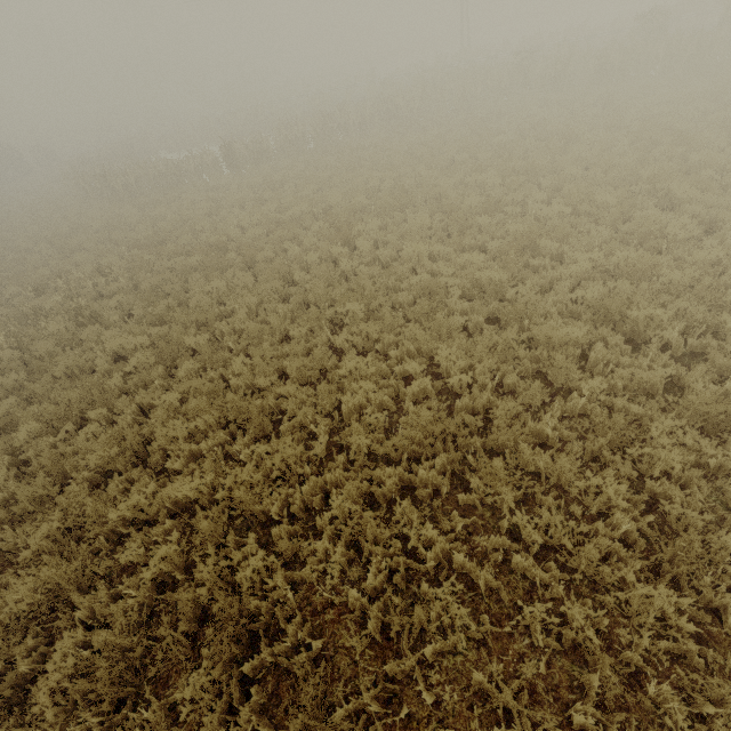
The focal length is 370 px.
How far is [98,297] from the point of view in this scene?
12.1m

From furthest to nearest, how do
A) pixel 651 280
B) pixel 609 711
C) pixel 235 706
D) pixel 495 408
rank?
pixel 651 280
pixel 495 408
pixel 235 706
pixel 609 711

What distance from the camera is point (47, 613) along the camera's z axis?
16.1 feet

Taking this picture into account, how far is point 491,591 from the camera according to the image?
164 inches

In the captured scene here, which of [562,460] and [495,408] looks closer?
[562,460]

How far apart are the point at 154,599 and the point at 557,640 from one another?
4863 millimetres

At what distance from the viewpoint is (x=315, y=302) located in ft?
30.3

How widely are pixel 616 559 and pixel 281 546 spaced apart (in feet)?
12.5

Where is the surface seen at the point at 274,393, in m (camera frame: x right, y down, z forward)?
(-1.72, 0.53, 6.91)

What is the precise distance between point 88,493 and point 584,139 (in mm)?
18154

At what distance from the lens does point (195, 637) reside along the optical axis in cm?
438

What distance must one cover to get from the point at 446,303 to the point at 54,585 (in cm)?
791

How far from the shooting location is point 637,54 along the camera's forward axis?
20.6 meters

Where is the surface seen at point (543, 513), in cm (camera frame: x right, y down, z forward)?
(224, 187, 461)

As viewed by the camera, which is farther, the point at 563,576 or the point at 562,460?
the point at 562,460

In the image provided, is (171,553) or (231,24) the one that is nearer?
(171,553)

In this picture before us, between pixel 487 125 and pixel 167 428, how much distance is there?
20.5 meters

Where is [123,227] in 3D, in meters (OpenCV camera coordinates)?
(-10.84, -6.18, 16.41)

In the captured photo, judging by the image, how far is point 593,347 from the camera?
20.7 feet

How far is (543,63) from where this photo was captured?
2366 cm

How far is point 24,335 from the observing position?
9797 millimetres

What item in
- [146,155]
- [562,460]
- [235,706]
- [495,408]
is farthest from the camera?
[146,155]
